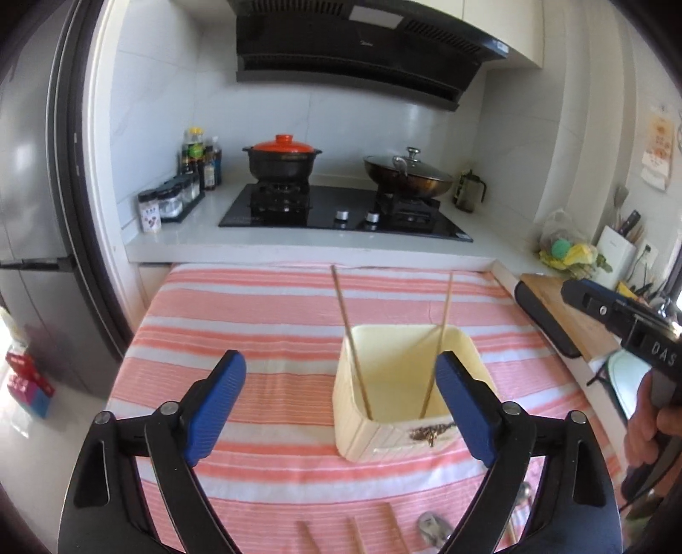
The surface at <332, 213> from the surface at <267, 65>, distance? around 0.618 meters
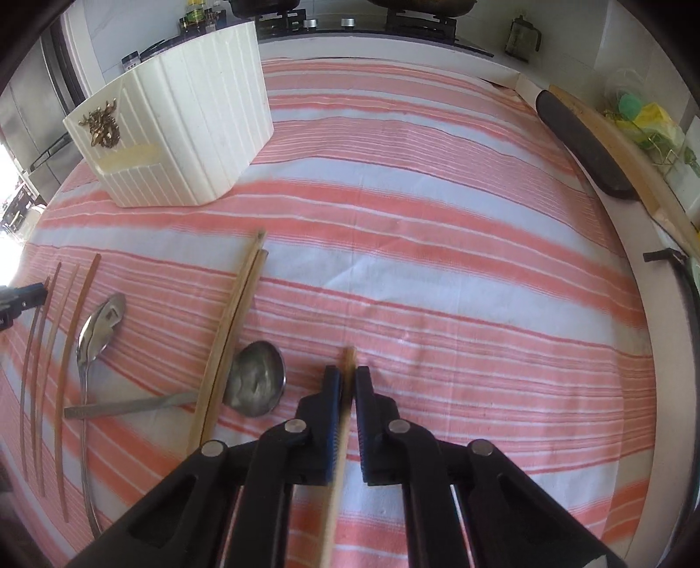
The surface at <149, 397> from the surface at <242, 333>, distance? around 0.070 meters
